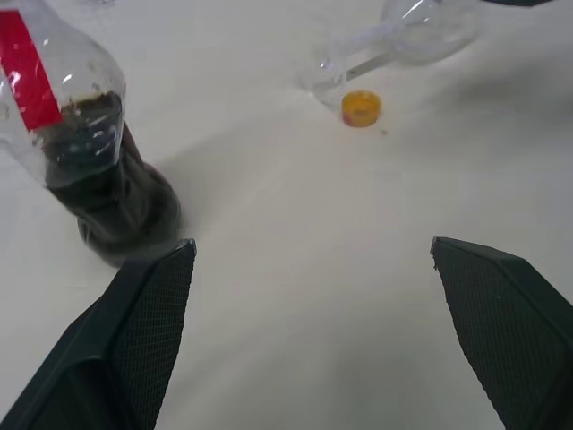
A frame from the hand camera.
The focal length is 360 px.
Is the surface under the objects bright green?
No, the surface is a pale, whitish colour.
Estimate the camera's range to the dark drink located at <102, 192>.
Approximately 0.150 meters
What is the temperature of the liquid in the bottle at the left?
Can't tell from the photo
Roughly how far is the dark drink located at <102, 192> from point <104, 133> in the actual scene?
Approximately 0.027 meters
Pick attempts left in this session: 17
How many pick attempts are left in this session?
17 pick attempts
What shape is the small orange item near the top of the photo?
Round, like a disc
